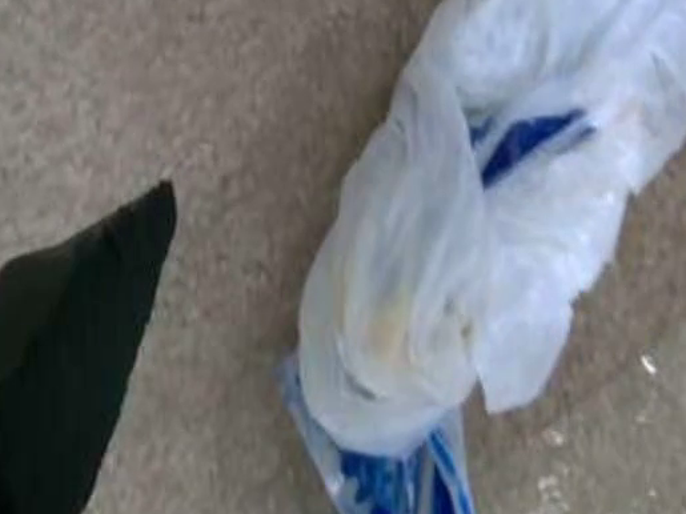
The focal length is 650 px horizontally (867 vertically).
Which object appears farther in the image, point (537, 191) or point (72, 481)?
point (537, 191)

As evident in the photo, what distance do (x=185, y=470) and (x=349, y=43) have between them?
0.095 metres

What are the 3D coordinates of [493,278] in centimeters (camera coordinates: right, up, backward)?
(3.0, -0.3, -12.7)

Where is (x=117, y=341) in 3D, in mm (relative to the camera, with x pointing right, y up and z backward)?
(-36, -10, -107)

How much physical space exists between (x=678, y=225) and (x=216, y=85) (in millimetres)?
129

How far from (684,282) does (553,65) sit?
0.231ft

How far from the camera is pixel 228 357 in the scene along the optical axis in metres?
0.176

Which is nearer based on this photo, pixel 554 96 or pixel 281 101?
pixel 554 96

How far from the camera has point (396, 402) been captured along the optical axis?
135 mm

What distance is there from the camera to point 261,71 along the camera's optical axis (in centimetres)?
17.4

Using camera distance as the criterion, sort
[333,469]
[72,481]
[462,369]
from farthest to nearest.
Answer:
[333,469] → [462,369] → [72,481]

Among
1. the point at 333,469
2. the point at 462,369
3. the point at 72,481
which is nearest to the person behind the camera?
the point at 72,481

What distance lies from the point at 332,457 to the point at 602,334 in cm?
7.7

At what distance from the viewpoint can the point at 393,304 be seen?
12.4cm

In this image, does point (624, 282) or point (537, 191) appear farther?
point (624, 282)

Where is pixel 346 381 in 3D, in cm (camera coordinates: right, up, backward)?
(0.1, -2.0, -14.2)

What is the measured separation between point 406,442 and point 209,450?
6.0 cm

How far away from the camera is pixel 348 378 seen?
142 mm

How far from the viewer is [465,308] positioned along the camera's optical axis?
0.125 meters

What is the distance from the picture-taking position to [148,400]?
6.94 inches

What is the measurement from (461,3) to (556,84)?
0.086 feet

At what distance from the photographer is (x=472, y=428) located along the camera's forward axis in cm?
17.6

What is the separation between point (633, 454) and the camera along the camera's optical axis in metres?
0.173
